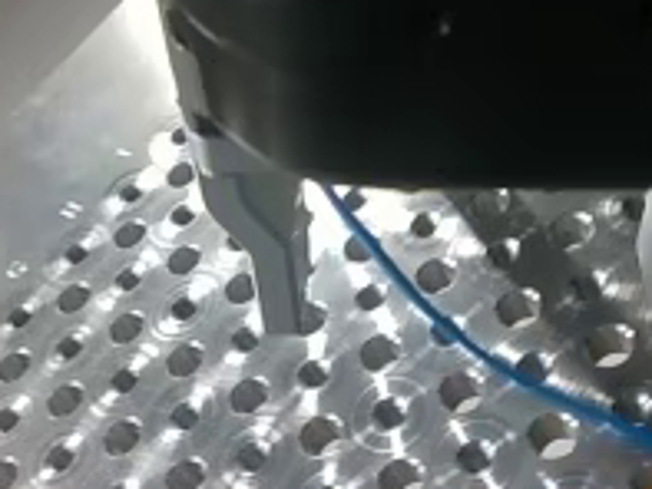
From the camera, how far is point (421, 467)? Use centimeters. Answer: Somewhere near 18 centimeters.
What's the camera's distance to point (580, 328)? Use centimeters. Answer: I'd estimate 18 centimeters.
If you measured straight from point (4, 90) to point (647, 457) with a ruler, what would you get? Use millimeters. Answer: Roughly 1596 millimeters in a straight line.
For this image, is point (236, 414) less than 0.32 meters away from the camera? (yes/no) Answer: yes
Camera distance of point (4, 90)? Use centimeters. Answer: Maybe 163 centimeters.
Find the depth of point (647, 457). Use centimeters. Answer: 16 centimeters from the camera.
